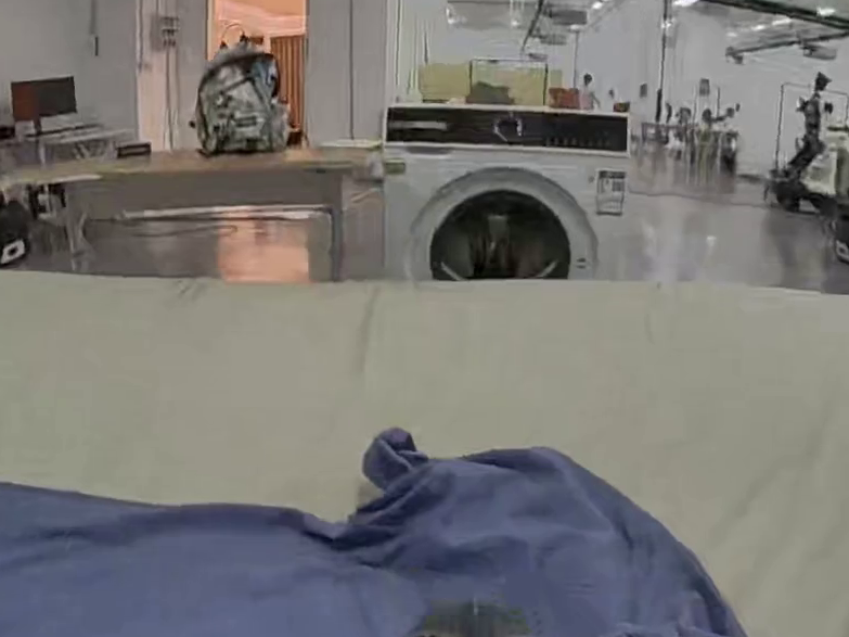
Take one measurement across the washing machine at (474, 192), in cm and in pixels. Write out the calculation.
True size: about 57.7 cm
Edge pixels: (385, 192), (625, 192)
Size in the image = 625 - 385 = 240 px
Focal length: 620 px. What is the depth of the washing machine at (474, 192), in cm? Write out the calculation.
Depth = focal length * true size / size in the image = 620 * 57.7 / 240 = 149.1 cm
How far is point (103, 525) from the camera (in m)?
0.378
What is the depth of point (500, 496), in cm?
39.4
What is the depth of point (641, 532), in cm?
39.0
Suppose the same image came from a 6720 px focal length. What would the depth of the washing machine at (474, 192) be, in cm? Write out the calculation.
Depth = focal length * true size / size in the image = 6720 * 57.7 / 240 = 1615.6 cm
